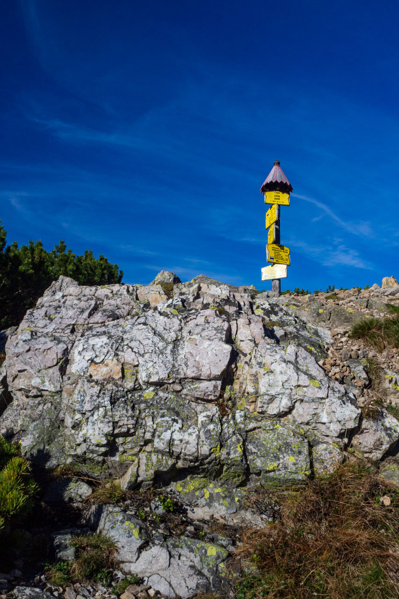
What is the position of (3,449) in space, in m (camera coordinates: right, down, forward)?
(-3.67, 2.80, 6.84)

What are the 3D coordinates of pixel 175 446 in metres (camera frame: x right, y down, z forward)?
(-0.47, 2.83, 7.03)

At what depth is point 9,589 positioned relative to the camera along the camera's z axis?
17.4 ft

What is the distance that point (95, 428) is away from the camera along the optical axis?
24.1ft

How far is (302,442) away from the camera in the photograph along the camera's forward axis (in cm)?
715

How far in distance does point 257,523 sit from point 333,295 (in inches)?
404

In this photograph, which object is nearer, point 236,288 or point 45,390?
point 45,390

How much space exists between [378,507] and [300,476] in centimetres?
136

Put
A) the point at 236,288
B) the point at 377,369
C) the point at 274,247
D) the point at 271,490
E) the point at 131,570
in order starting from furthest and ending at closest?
1. the point at 274,247
2. the point at 236,288
3. the point at 377,369
4. the point at 271,490
5. the point at 131,570

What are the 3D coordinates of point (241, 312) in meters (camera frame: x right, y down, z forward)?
(1.03, 0.32, 9.08)

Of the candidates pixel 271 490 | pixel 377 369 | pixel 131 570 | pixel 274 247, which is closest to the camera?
pixel 131 570

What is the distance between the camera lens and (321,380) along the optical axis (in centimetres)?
761

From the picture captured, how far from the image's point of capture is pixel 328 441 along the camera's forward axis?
7.20 m

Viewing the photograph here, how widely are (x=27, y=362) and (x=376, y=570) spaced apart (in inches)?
306

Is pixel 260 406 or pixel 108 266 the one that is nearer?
pixel 260 406

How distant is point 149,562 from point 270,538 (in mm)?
2047

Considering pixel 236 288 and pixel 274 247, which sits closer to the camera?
pixel 236 288

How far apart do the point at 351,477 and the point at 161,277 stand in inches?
301

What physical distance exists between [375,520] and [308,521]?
1.16 m

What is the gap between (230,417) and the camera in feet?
24.2

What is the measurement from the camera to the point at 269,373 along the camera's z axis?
7.68 meters

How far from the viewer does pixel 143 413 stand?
7406 millimetres

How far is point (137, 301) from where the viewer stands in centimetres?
999
